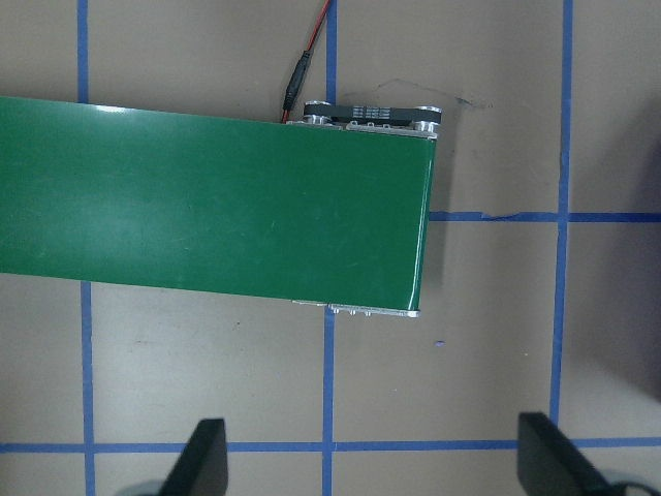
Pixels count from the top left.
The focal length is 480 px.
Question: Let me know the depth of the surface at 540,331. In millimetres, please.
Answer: Roughly 498 mm from the viewpoint.

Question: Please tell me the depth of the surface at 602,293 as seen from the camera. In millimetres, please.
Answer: 498 mm from the camera.

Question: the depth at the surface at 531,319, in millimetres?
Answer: Close to 497 mm.

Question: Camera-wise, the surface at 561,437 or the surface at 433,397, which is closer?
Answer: Closer: the surface at 561,437

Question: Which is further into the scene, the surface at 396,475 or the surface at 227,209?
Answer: The surface at 396,475, by depth.

